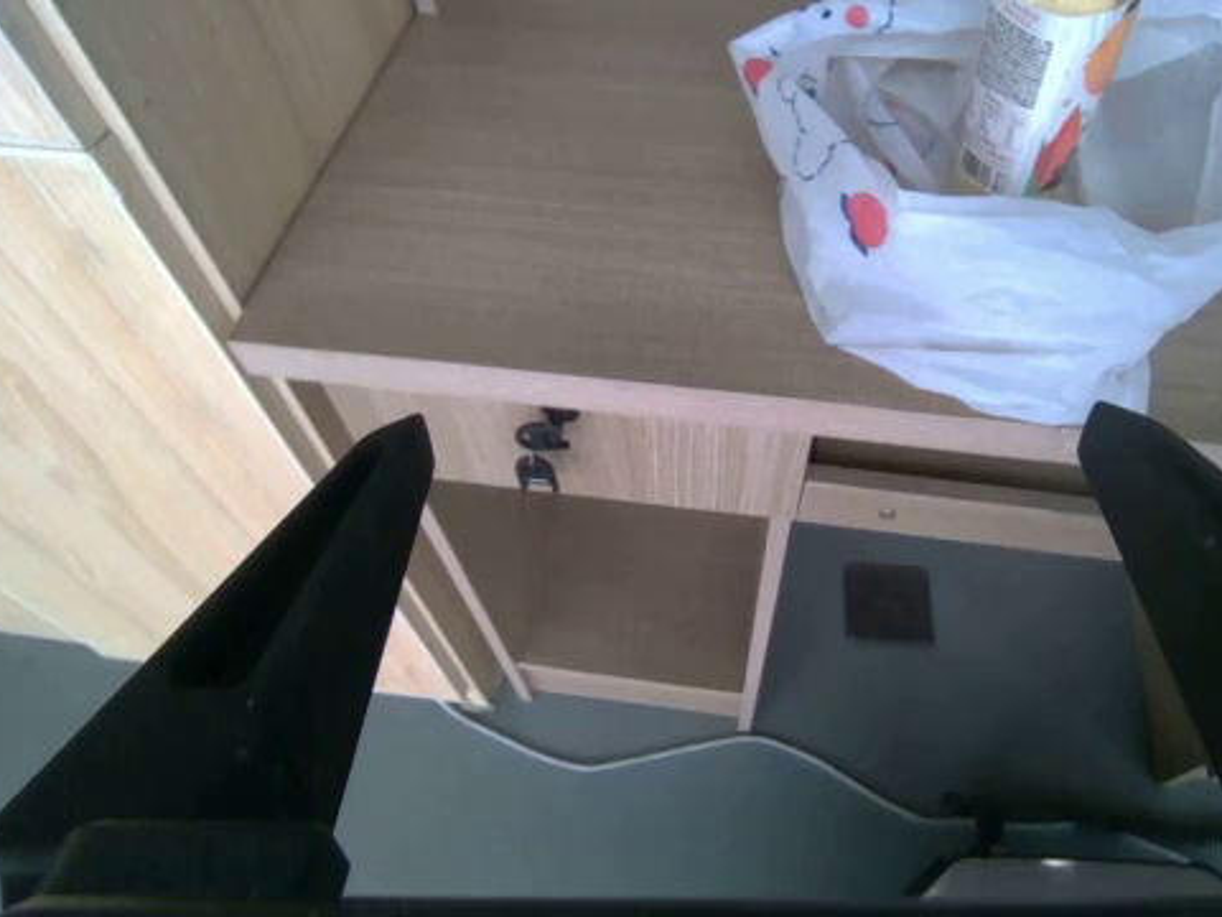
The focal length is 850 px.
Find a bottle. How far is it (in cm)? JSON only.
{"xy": [1057, 49], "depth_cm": 41.2}
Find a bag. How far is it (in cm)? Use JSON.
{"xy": [1011, 296], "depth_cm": 37.6}
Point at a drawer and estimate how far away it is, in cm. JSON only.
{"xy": [660, 462], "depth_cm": 52.0}
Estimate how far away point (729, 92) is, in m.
0.571
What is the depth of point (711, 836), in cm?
97.9
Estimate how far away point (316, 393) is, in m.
0.550
